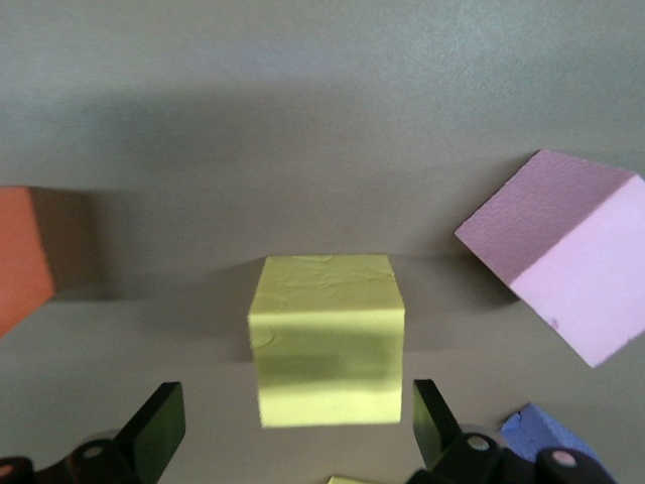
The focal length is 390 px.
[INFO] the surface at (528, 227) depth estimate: 16 centimetres
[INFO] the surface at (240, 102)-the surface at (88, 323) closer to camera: the surface at (240, 102)
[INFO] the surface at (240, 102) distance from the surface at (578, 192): 15 centimetres
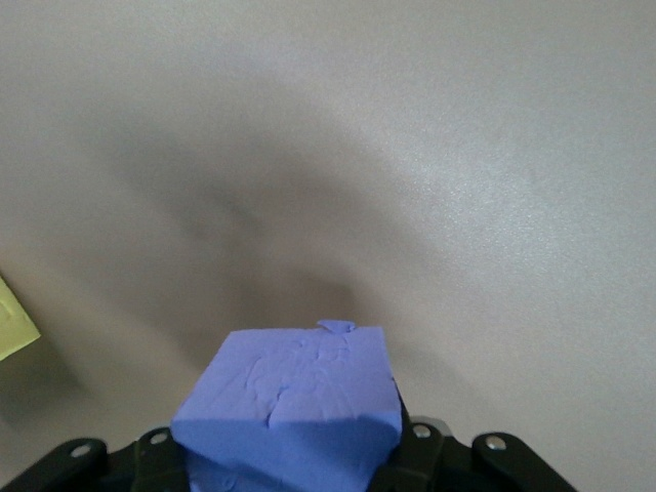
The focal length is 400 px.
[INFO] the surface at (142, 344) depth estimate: 22 centimetres
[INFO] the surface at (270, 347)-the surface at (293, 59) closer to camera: the surface at (270, 347)
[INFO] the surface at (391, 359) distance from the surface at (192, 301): 11 centimetres
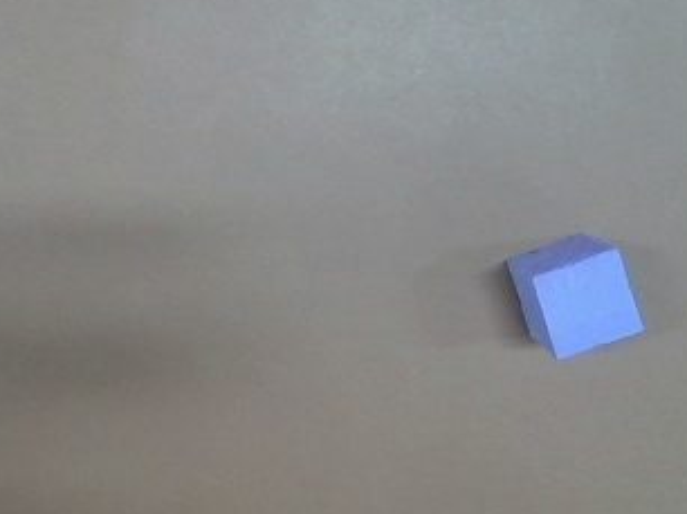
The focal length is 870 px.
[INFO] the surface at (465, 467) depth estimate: 67 centimetres
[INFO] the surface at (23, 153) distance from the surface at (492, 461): 41 centimetres
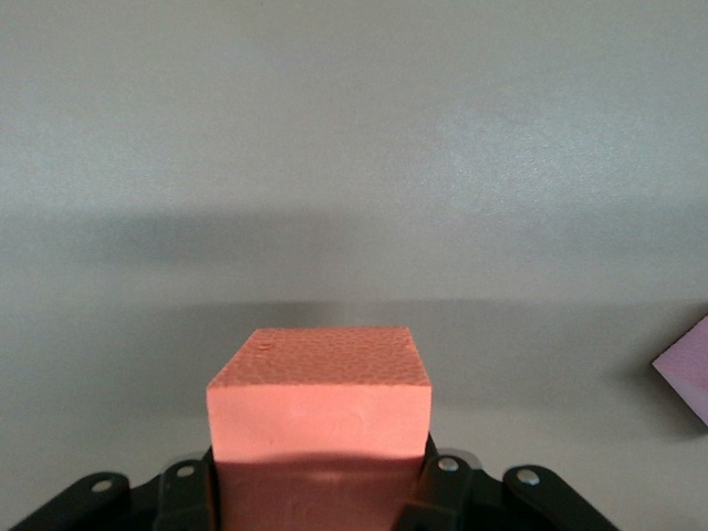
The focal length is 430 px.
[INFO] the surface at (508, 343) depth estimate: 25 centimetres
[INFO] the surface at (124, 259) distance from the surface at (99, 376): 7 centimetres
